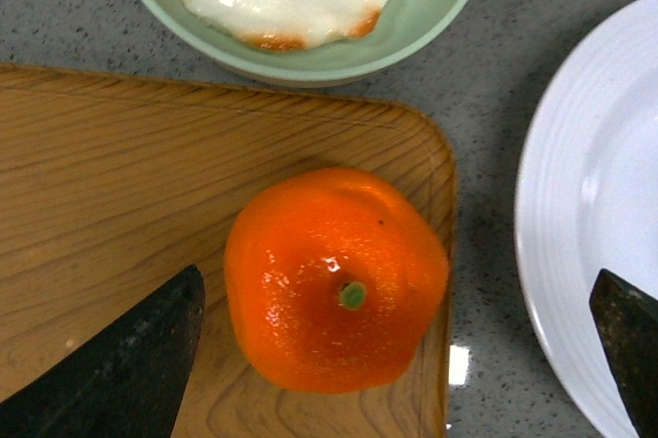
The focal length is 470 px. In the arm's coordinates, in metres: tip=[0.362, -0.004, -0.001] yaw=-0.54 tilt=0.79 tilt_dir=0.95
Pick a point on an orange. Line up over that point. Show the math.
Orange: pixel (337, 276)
Where the gripper would land: (374, 294)
Error right in the image ≈ -0.011 m
Error up in the image ≈ 0.005 m
Image right, in the arm's axes = (cos(yaw), sin(yaw)) = (cos(-0.54), sin(-0.54)) = (0.858, -0.514)
Image up, in the arm's axes = (-sin(yaw), cos(yaw)) = (0.514, 0.858)
Move = error right × image right + error up × image up = -0.011 × (0.858, -0.514) + 0.005 × (0.514, 0.858) = (-0.007, 0.010) m
New position = tip + move = (0.362, -0.004) + (-0.007, 0.010) = (0.355, 0.006) m
Distance to move = √((-0.007)² + 0.010²) = 0.012 m
Lined up to begin with (within 0.02 m)? 0.012 < 0.02, so yes
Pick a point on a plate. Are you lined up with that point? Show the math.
Plate: pixel (632, 169)
Where the gripper would land: (374, 294)
Error right in the image ≈ 0.133 m
Error up in the image ≈ 0.066 m
Image right, in the arm's axes = (cos(yaw), sin(yaw)) = (cos(-0.54), sin(-0.54)) = (0.858, -0.514)
Image up, in the arm's axes = (-sin(yaw), cos(yaw)) = (0.514, 0.858)
Move = error right × image right + error up × image up = 0.133 × (0.858, -0.514) + 0.066 × (0.514, 0.858) = (0.148, -0.012) m
New position = tip + move = (0.362, -0.004) + (0.148, -0.012) = (0.510, -0.016) m
Distance to move = √(0.148² + (-0.012)²) = 0.148 m
Lined up (within 0.02 m)? 0.148 ≥ 0.02, so no
